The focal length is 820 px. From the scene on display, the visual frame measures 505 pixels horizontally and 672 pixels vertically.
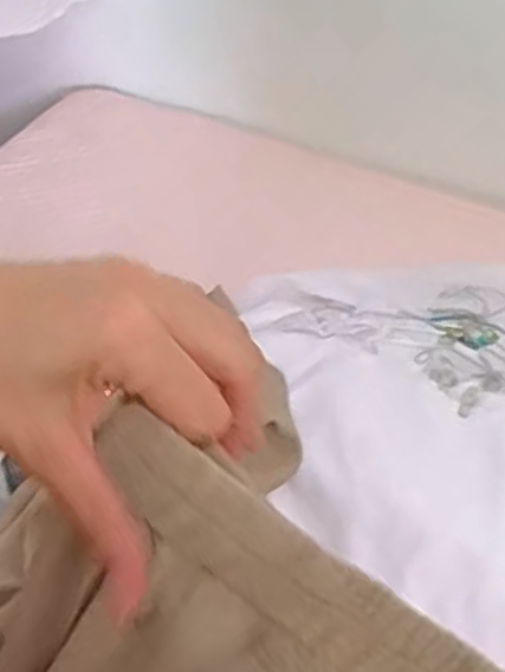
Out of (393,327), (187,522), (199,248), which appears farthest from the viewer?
(199,248)

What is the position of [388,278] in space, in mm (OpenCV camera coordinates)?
(198, -89, 1231)

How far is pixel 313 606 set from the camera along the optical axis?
286 mm

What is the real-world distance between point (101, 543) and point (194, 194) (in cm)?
115.0

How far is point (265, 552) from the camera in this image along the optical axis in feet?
0.93

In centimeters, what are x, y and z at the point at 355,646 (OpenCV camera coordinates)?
(3.2, 9.8, 28.6)

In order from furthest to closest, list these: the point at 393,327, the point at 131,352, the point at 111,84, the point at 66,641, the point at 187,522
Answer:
the point at 111,84 → the point at 393,327 → the point at 66,641 → the point at 187,522 → the point at 131,352

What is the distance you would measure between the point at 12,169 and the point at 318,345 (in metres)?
0.66

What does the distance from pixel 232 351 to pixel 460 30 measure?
1209 mm

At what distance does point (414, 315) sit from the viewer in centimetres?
114.5

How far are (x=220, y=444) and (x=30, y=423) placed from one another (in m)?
0.07

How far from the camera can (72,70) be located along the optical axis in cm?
149.1

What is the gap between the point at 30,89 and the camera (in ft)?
4.93

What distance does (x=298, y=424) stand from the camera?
940mm

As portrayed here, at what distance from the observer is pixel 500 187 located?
4.476 feet

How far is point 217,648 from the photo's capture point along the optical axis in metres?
0.31

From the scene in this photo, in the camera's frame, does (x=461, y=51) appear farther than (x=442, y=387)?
Yes

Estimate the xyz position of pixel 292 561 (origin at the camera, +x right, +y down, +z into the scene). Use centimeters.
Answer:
(1.2, 7.1, 28.0)

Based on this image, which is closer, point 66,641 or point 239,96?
point 66,641

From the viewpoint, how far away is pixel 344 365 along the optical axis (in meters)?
1.03

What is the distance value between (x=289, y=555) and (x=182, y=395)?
0.06 meters

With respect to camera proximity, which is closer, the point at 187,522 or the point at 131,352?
the point at 131,352

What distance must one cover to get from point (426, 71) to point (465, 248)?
1.059 feet
